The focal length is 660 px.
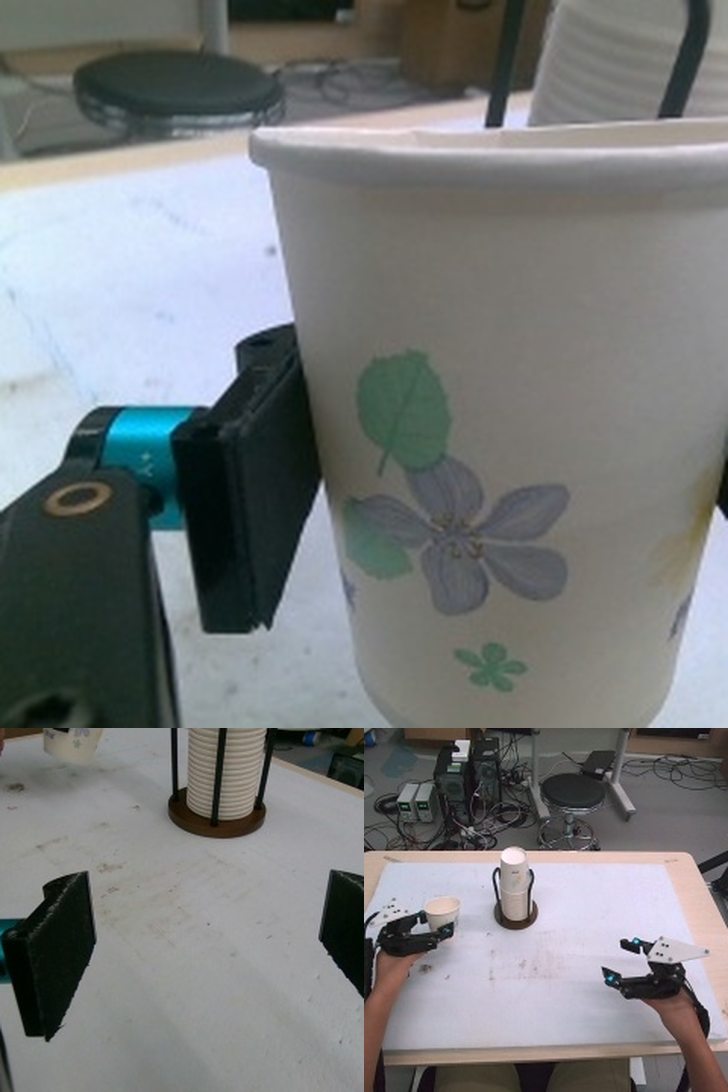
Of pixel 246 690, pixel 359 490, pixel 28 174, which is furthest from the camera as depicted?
pixel 28 174

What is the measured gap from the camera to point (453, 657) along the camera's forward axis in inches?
3.33

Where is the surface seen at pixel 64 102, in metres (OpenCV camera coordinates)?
(-0.870, -0.775, 2.066)

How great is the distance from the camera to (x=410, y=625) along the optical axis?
0.284ft

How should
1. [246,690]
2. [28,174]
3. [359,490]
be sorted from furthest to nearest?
[28,174]
[246,690]
[359,490]

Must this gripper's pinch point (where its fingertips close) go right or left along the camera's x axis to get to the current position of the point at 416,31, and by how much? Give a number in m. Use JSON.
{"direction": "right", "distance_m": 0.182}

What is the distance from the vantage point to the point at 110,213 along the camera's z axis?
0.957 feet

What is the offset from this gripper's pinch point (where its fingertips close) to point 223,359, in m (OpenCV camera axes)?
(-0.070, -0.009, 0.111)

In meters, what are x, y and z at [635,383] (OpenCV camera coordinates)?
(0.028, 0.002, 0.066)

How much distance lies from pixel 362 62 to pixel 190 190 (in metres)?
2.66

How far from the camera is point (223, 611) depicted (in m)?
0.08

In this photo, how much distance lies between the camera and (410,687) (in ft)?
0.30

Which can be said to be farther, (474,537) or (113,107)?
(113,107)

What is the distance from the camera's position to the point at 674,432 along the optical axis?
70 millimetres

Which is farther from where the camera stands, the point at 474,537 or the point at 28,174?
the point at 28,174

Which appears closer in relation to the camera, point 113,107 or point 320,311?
point 320,311

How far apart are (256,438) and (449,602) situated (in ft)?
0.10

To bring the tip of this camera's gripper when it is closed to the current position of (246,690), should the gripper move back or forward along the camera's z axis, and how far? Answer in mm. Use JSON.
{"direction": "forward", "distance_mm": 28}

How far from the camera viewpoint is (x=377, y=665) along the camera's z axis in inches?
3.76

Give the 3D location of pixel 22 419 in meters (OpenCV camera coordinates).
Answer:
(-0.094, 0.016, 0.196)

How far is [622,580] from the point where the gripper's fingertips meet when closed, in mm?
40

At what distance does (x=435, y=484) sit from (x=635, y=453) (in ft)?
0.07

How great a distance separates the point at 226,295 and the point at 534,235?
0.668ft

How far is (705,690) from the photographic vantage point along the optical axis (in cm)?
14.1

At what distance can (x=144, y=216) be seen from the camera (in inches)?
11.46

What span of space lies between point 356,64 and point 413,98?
0.38 meters

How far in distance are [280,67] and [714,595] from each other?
2679 millimetres
